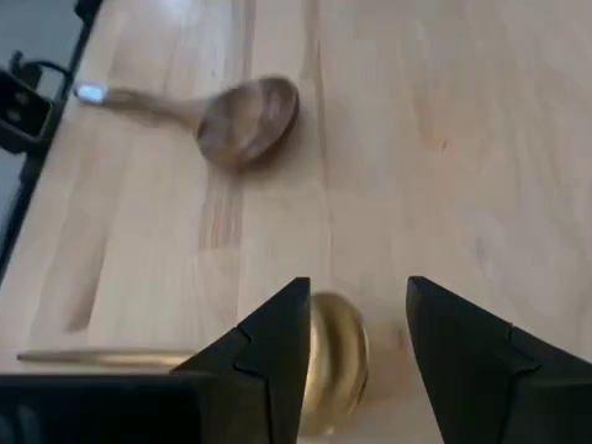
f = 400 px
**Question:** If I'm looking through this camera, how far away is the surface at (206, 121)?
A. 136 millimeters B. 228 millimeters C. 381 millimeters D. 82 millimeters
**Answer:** B. 228 millimeters

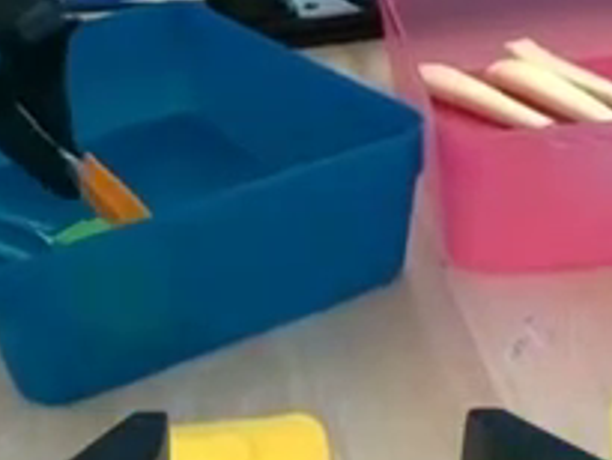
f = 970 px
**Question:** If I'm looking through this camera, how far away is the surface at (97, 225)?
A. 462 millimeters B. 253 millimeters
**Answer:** A. 462 millimeters

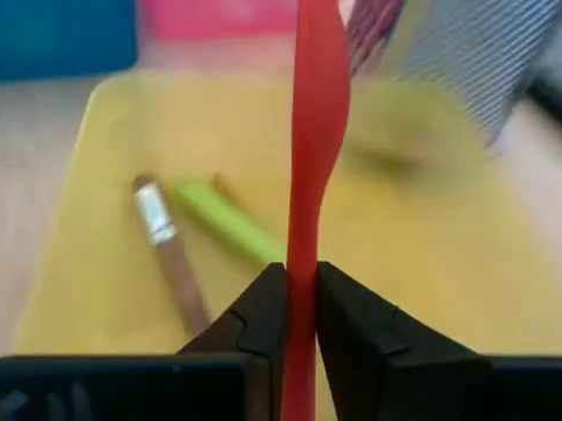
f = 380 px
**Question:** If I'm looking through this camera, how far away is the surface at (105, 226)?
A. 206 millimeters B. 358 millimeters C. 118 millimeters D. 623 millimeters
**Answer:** A. 206 millimeters

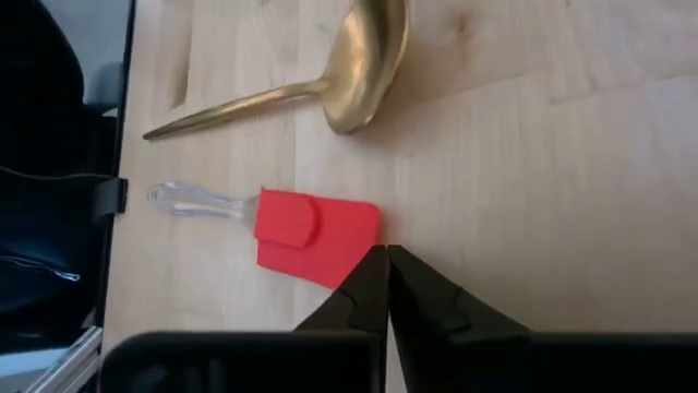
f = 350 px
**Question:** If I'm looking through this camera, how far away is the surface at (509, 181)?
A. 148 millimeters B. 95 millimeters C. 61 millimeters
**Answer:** B. 95 millimeters

